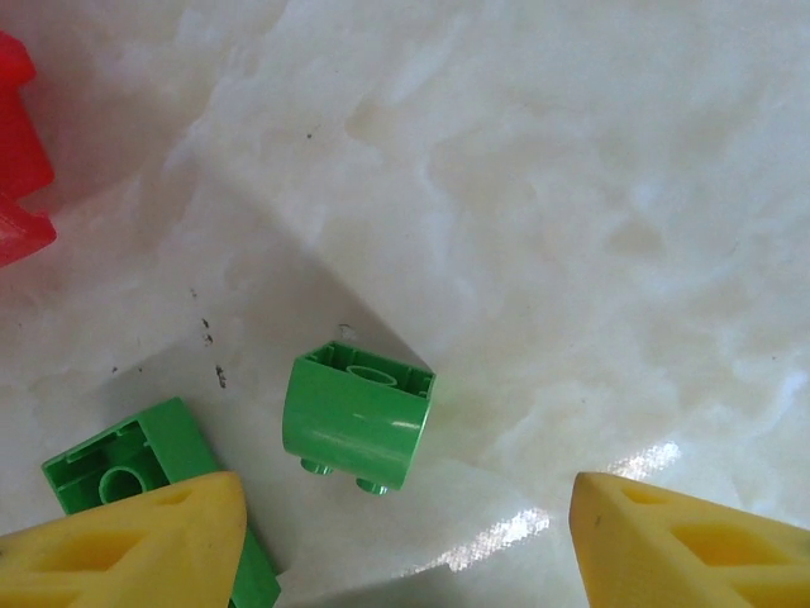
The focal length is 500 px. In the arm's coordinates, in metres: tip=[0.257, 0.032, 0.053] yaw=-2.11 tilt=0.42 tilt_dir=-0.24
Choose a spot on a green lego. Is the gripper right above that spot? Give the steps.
Green lego: pixel (356, 404)
Spot straight below the gripper: (417, 466)
Gap right in the image ≈ -0.014 m
Gap up in the image ≈ 0.013 m
Image right, in the arm's axes = (cos(yaw), sin(yaw)) = (cos(-2.11), sin(-2.11)) = (-0.513, -0.858)
Image up, in the arm's axes = (-sin(yaw), cos(yaw)) = (0.858, -0.513)
Move = gap right * image right + gap up * image up = -0.014 * (-0.513, -0.858) + 0.013 * (0.858, -0.513) = (0.018, 0.005) m
Goal = tip + move = (0.257, 0.032) + (0.018, 0.005) = (0.275, 0.037) m
Length of the move = sqrt(0.018^2 + 0.005^2) = 0.019 m
Lined up (within 0.02 m)? 0.019 < 0.02, so yes
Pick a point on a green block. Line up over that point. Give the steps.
Green block: pixel (153, 450)
Spot straight below the gripper: (417, 466)
Gap right in the image ≈ -0.066 m
Gap up in the image ≈ -0.001 m
Image right, in the arm's axes = (cos(yaw), sin(yaw)) = (cos(-2.11), sin(-2.11)) = (-0.513, -0.858)
Image up, in the arm's axes = (-sin(yaw), cos(yaw)) = (0.858, -0.513)
Move = gap right * image right + gap up * image up = -0.066 * (-0.513, -0.858) + (-0.001) * (0.858, -0.513) = (0.033, 0.057) m
Goal = tip + move = (0.257, 0.032) + (0.033, 0.057) = (0.290, 0.089) m
Length of the move = sqrt(0.033^2 + 0.057^2) = 0.066 m
Lined up already (within 0.02 m)? 0.066 >= 0.02, so no
